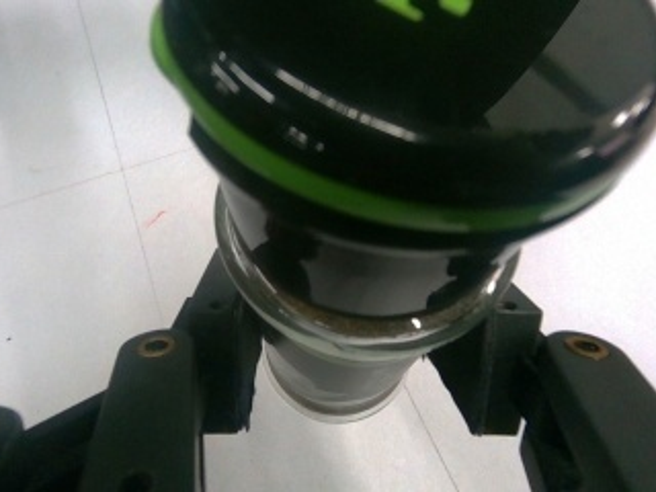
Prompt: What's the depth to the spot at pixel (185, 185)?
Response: 24.4 cm

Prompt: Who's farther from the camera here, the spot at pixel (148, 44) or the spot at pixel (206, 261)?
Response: the spot at pixel (148, 44)

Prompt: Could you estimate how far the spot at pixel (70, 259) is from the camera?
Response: 22.1 cm

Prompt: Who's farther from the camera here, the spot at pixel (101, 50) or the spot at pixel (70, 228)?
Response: the spot at pixel (101, 50)

